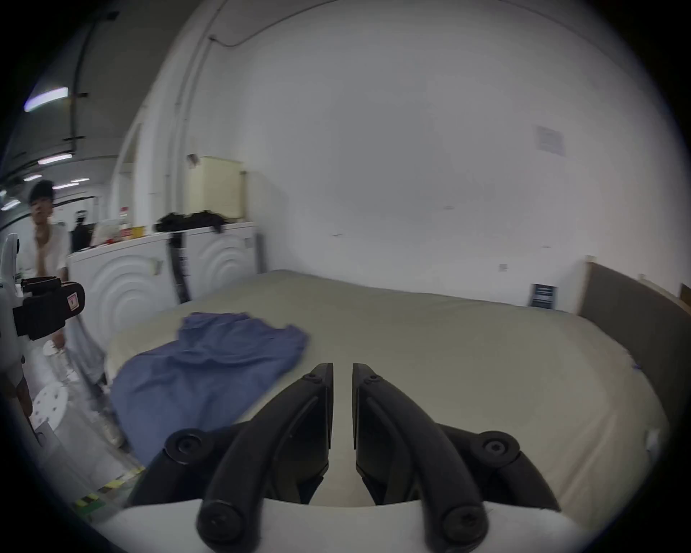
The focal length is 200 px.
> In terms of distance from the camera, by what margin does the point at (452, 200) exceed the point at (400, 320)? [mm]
196 millimeters
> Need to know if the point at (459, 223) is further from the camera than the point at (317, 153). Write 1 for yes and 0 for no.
0
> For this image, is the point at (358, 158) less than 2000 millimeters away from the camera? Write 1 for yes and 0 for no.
1
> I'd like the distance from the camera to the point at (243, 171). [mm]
1400 millimeters
